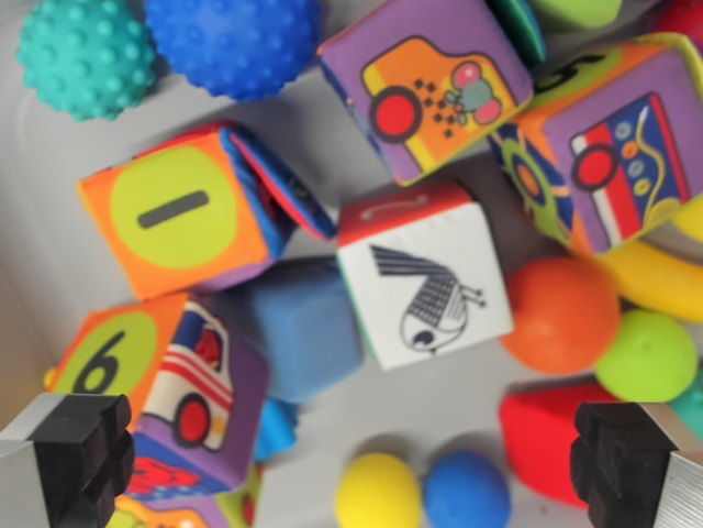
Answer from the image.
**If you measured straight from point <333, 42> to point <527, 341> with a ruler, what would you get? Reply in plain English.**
Estimated: 0.193 m.

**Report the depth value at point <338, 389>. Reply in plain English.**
Its depth is about 0.399 m.

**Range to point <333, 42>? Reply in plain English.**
That's 0.258 m.

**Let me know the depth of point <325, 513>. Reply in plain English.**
The depth is 0.431 m.

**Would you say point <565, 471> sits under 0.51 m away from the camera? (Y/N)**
Y.

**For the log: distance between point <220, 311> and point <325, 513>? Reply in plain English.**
It comes to 0.204 m.

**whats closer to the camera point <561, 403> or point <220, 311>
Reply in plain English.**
Point <220, 311> is closer.

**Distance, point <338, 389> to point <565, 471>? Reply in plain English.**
Roughly 0.161 m.

